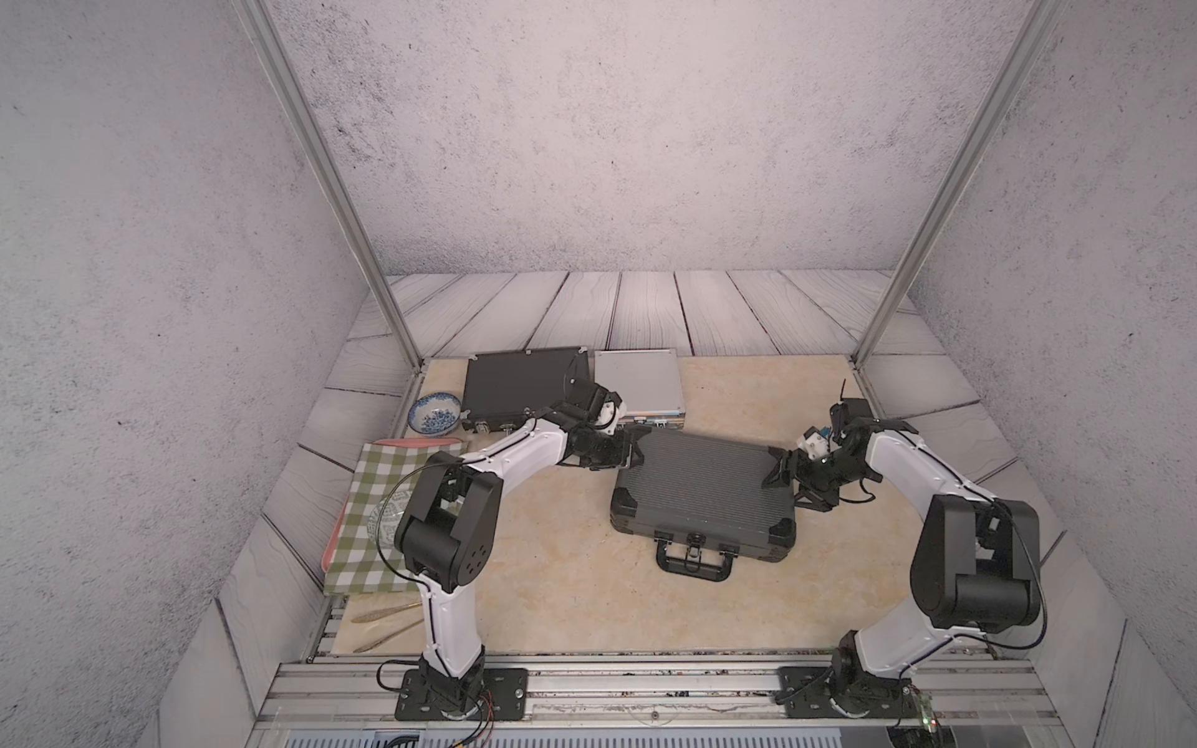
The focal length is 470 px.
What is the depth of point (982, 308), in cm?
86.5
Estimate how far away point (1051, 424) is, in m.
0.731
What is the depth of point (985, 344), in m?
0.862
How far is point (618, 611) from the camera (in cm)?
83.4
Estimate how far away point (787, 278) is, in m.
1.093
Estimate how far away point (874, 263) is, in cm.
106.2
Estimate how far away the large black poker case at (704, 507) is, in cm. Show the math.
Edges: (612, 491), (796, 523)
True size ≈ 33.2 cm
Size in pixels = √((796 - 612)² + (523 - 491)²) = 187 px
Distance = focal length · true size / size in pixels = 470 · 33.2 / 187 = 83.4 cm
